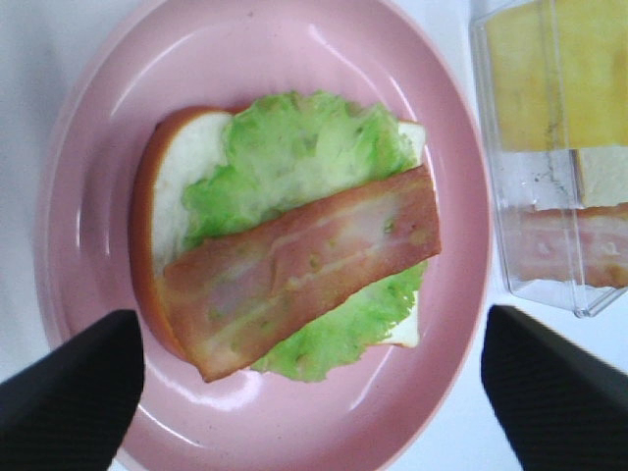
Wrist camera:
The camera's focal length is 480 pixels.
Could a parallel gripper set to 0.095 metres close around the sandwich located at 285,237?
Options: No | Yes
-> No
